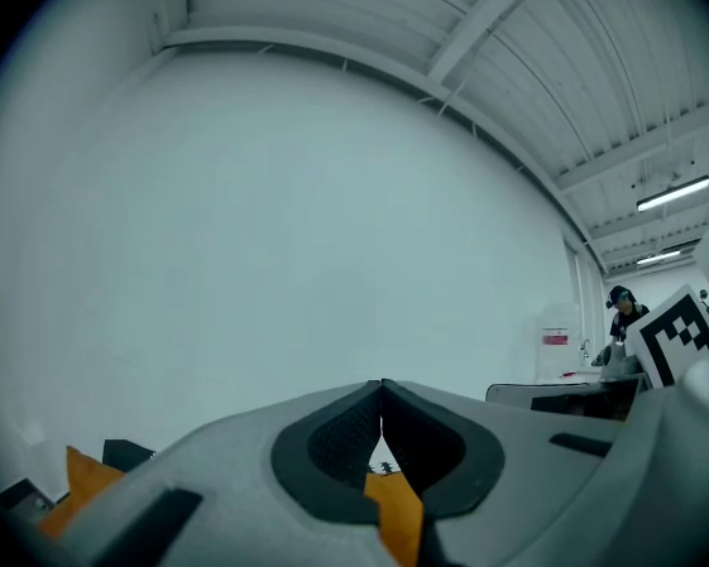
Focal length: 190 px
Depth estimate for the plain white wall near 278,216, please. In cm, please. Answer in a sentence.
It's about 60.9 cm away.
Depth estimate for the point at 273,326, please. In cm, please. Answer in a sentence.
It's about 54.2 cm away.
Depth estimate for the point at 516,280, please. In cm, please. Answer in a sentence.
It's about 93.8 cm away.
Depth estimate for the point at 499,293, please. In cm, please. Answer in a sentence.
It's about 86.2 cm away.
